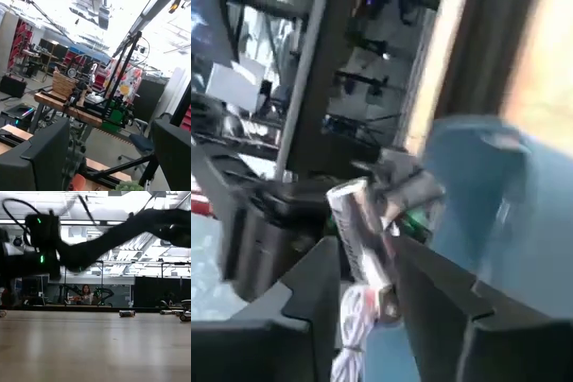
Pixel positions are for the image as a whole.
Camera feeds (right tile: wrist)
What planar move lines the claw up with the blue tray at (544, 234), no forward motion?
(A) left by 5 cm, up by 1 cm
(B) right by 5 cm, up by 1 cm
B
